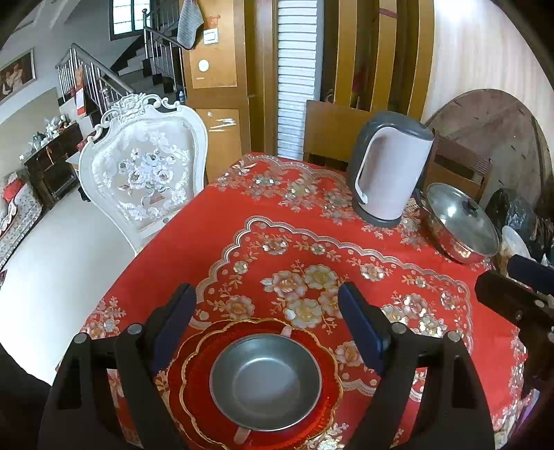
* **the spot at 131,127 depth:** 21.5 in
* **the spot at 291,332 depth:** 8.6 in
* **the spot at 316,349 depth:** 7.9 in
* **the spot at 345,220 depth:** 18.6 in
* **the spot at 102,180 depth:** 21.5 in
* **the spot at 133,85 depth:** 83.7 in
